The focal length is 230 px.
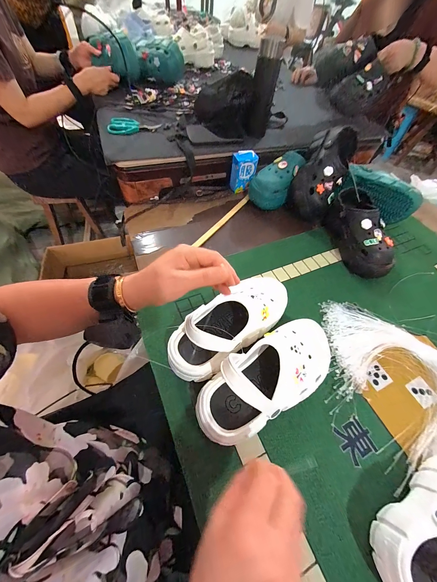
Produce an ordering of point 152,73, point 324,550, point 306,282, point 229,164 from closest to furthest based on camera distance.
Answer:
point 324,550 → point 306,282 → point 229,164 → point 152,73

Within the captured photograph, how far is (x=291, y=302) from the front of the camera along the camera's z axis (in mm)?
499

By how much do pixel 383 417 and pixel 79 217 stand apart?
159.9 cm

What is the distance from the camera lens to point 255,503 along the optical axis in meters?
0.181

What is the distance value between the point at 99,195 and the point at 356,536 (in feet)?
4.106

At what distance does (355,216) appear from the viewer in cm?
53.7

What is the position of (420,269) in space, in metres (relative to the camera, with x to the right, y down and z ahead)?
(0.521, -0.055, 0.583)

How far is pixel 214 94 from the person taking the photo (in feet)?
2.209

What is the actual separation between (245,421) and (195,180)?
63.3cm

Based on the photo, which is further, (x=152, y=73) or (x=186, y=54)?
(x=186, y=54)

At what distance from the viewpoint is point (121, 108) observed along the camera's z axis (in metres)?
0.718

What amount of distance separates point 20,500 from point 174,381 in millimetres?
216

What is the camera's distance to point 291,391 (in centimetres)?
31.7

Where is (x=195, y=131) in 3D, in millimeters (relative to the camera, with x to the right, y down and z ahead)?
(-69, -485, 687)

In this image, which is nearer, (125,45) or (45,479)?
(45,479)

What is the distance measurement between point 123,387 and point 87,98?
0.879 meters

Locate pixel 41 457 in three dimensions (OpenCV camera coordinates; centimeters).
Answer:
(-18.9, 17.7, 24.1)

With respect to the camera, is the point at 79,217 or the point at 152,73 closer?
the point at 152,73

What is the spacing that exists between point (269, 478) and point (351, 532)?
0.231m

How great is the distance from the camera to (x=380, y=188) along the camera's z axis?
0.585 m

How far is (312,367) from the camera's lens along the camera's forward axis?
1.159ft

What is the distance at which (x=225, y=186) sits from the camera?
699 mm

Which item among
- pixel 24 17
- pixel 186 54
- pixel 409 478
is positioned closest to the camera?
pixel 409 478
